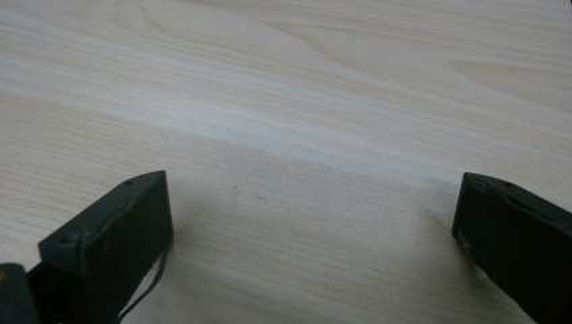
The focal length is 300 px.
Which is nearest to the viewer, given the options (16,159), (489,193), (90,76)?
(489,193)

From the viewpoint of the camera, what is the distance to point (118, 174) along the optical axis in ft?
0.408

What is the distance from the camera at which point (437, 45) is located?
15.9 centimetres

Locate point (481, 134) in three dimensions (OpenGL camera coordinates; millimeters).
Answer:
(89, 12, -133)

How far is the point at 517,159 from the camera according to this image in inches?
4.99

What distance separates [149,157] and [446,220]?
0.412ft

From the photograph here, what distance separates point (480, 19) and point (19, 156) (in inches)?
9.63

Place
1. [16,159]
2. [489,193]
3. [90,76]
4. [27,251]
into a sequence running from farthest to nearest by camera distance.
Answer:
1. [90,76]
2. [16,159]
3. [27,251]
4. [489,193]

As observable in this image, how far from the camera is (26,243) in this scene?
0.363ft

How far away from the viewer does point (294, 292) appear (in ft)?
0.340

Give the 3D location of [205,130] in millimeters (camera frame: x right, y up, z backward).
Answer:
(-37, 14, -134)

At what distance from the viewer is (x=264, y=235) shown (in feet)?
0.370

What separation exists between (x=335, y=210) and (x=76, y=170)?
0.111 metres

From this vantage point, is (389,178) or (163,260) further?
(389,178)

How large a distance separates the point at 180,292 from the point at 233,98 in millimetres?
87

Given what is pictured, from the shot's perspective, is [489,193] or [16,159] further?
[16,159]

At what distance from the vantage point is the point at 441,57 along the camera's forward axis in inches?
6.09

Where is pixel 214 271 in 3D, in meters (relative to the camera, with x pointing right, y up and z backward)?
(-0.026, -0.040, -0.107)

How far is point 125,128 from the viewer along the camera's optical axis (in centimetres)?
13.5

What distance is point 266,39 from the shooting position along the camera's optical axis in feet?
0.526

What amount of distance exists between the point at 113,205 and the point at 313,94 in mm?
103

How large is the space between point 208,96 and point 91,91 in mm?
58

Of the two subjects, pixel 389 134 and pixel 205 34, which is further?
pixel 205 34
